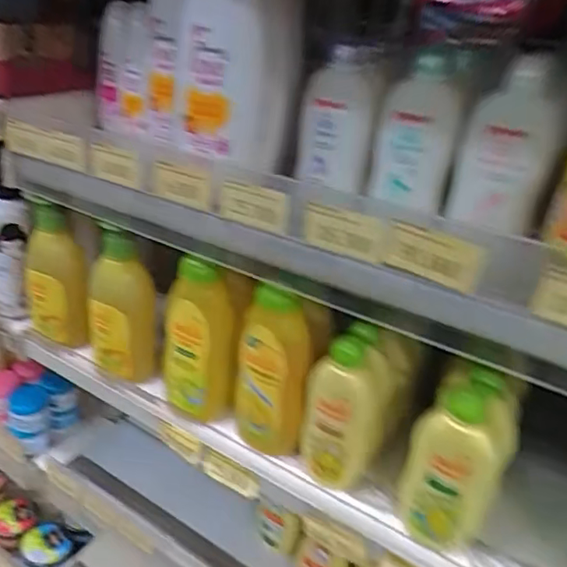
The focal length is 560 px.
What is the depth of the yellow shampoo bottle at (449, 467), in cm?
38.4
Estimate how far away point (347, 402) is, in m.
0.41
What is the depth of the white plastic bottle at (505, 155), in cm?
36.6
